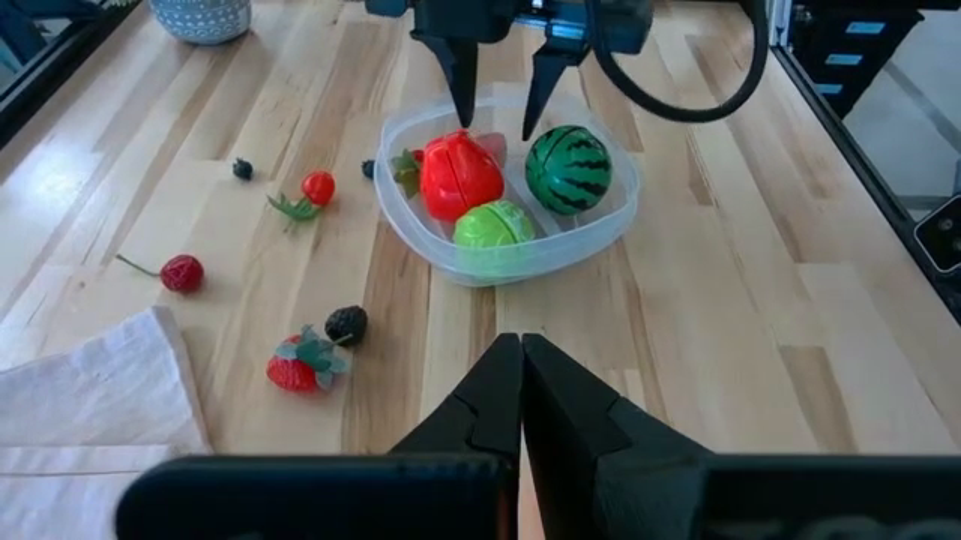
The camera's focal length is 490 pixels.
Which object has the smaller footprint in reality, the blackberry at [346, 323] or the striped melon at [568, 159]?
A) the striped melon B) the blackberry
B)
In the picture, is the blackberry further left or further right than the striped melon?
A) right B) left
B)
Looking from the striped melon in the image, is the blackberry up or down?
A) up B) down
B)
